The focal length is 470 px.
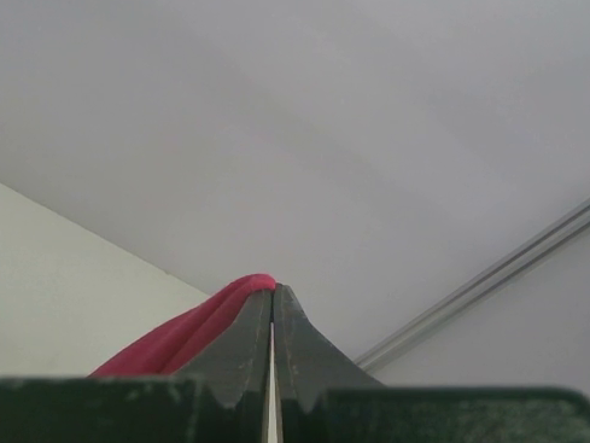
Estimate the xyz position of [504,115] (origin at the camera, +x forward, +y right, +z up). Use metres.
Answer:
(0.657, 0.286, 0.145)

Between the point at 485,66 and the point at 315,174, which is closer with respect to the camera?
the point at 485,66

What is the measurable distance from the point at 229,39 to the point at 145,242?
390 millimetres

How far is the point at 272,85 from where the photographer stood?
2.113 ft

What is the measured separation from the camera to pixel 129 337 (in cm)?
73.3

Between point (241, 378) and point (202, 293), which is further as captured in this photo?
point (202, 293)

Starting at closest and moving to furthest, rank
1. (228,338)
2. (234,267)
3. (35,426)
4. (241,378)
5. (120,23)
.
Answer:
(35,426), (241,378), (228,338), (120,23), (234,267)

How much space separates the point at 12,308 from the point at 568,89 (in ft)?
2.681

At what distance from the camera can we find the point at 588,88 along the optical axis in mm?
631

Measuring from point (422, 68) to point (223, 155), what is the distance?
0.304m

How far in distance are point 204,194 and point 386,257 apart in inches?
12.90

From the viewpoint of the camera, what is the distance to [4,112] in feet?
2.250

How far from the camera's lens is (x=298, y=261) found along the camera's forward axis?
2.734ft

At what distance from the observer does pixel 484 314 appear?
81.1 cm

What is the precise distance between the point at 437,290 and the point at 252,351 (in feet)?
2.703

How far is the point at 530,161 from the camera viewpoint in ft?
2.288

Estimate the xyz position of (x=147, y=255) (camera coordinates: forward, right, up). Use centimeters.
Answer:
(84.3, -26.8, -6.2)

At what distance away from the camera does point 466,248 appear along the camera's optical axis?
2.625 ft

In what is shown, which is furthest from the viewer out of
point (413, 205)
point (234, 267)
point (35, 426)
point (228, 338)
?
point (234, 267)

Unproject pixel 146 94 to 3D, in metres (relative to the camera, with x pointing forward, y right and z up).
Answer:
(0.659, -0.209, 0.178)

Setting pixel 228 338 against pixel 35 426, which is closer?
pixel 35 426

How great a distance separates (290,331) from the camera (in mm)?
100

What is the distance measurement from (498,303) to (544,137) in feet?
0.936
